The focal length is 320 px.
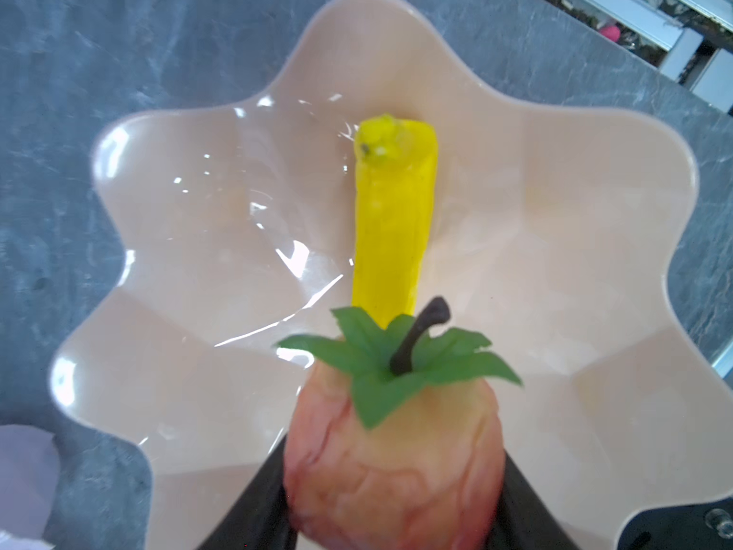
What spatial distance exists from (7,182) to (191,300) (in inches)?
5.75

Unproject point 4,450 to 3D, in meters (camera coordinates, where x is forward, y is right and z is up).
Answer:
(0.236, -0.247, -0.112)

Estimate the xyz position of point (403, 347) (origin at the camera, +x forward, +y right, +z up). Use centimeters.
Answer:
(7.6, 0.9, -1.6)

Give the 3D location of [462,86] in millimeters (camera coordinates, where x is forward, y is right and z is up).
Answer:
(104, 32, 58)

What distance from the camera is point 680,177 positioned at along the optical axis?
0.085m

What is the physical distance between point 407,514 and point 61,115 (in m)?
0.252

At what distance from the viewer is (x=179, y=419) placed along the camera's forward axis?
0.550ft

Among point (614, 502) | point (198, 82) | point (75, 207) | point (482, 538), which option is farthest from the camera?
point (75, 207)

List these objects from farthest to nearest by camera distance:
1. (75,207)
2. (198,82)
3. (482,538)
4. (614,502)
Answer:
(75,207)
(198,82)
(614,502)
(482,538)

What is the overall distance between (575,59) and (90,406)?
0.855 ft

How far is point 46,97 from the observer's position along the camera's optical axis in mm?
187

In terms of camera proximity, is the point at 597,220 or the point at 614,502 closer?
the point at 597,220

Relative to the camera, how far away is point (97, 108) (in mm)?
184

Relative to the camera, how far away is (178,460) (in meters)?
0.166

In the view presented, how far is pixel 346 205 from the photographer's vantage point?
0.157 m

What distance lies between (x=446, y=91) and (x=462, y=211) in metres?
0.050

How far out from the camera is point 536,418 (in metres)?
0.149

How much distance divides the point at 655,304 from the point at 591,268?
0.87 inches

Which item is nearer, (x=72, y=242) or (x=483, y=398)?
(x=483, y=398)

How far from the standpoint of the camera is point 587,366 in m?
0.132

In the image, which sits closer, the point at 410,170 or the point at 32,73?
the point at 410,170

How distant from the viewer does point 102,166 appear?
0.117 meters

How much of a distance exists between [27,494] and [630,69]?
430mm
